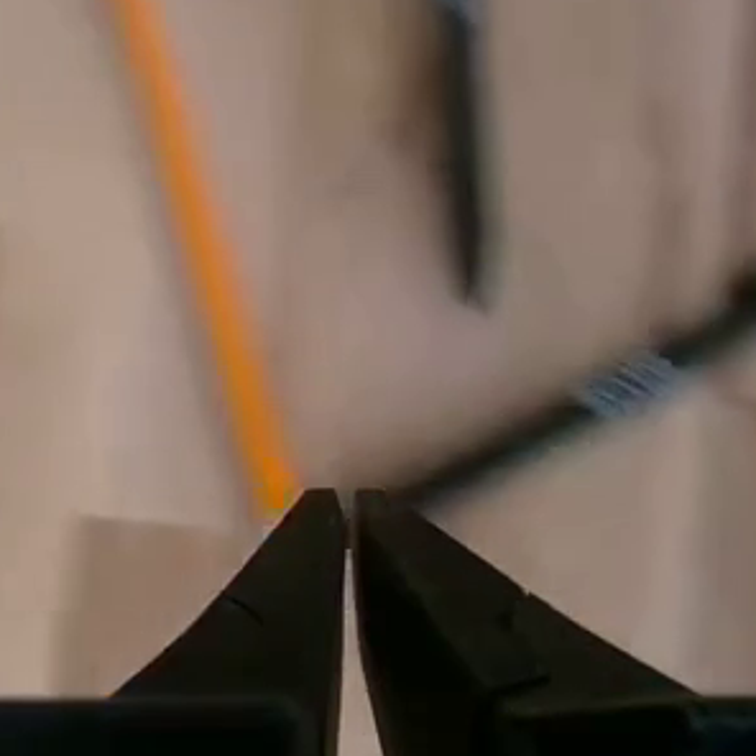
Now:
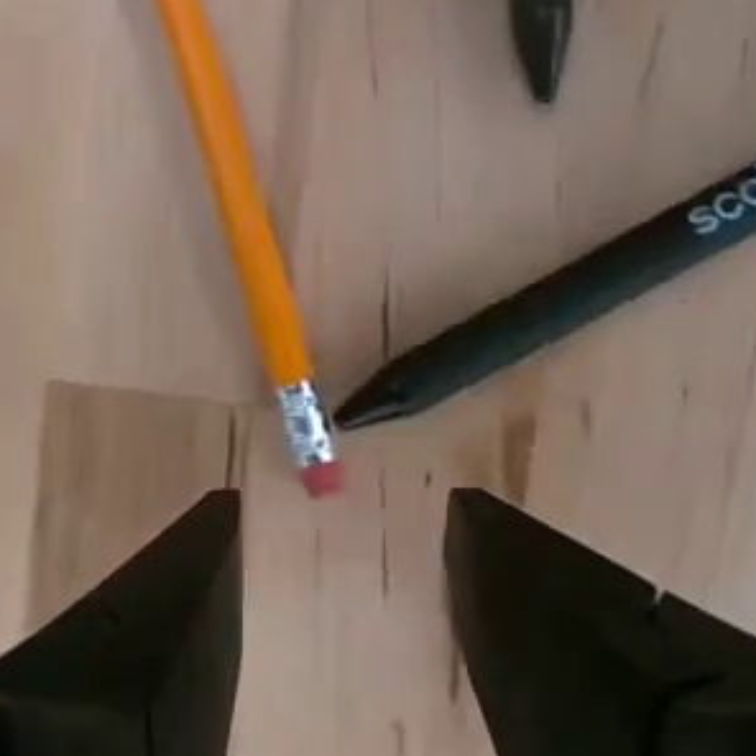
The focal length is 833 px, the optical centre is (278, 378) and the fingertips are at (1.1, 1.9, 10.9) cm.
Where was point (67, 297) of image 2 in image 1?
[93, 446]
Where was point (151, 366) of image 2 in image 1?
[161, 502]
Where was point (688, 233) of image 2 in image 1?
[585, 412]
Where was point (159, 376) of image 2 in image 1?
[167, 510]
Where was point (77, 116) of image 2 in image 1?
[109, 307]
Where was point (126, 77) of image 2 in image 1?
[149, 280]
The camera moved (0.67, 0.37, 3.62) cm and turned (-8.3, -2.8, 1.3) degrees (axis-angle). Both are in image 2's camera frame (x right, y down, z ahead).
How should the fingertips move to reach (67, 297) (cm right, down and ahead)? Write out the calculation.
Match in image 1: (93, 446)
Lens distortion: small
Corrected for the turn = (93, 446) rotated by (8.3, 2.8, -1.3) degrees = (136, 329)
Disparity in x = 136 - 67 = 69 px
Pixels from centre = 136 - 278 = -142 px
Depth = (focal length * move right - pixels from centre * move ahead) / disparity = (833 * 0.67 - (-142) * 3.62) / 69 = (558.11 - (-514.04)) / 69 = 1072.15 / 69 = 15.5 cm
Right of the camera = (x - centre x) * depth / focal length = (67 - 278) * 15.5 / 833 = -3.9 cm
Down from the camera = (y - centre y) * depth / focal length = (297 - 378) * 15.5 / 833 = -1.5 cm
Offset = (right, down, depth) - fingertips = (-3.9, -1.5, 15.5) - (1.1, 1.9, 10.9) = (-5.0, -3.4, 4.6) cm
Between the fingers? no
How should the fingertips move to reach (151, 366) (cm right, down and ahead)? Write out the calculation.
Match in image 1: (161, 502)
Lens distortion: small
Corrected for the turn = (161, 502) rotated by (8.3, 2.8, -1.3) degrees = (205, 382)
Disparity in x = 205 - 151 = 54 px
Pixels from centre = 205 - 278 = -73 px
Depth = (focal length * move right - pixels from centre * move ahead) / disparity = (833 * 0.67 - (-73) * 3.62) / 54 = (558.11 - (-264.26)) / 54 = 822.37 / 54 = 15.2 cm
Right of the camera = (x - centre x) * depth / focal length = (151 - 278) * 15.2 / 833 = -2.3 cm
Down from the camera = (y - centre y) * depth / focal length = (366 - 378) * 15.2 / 833 = -0.2 cm
Offset = (right, down, depth) - fingertips = (-2.3, -0.2, 15.2) - (1.1, 1.9, 10.9) = (-3.4, -2.1, 4.3) cm
Between the fingers? no
